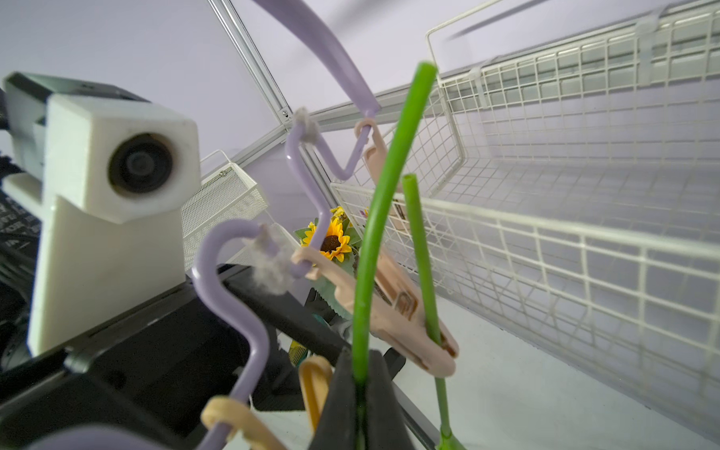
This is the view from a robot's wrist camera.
What is the true 3D distance from the surface at (473, 431) to the surface at (203, 337)?
16.3 inches
What is the depth value of the surface at (529, 141)?
10.1 inches
camera to the surface at (457, 80) longer than camera to the surface at (203, 337)?
yep
What's the range from the camera to the surface at (460, 411)?
16.1 inches
what is distance of the surface at (538, 349) to the camera
16.5 inches
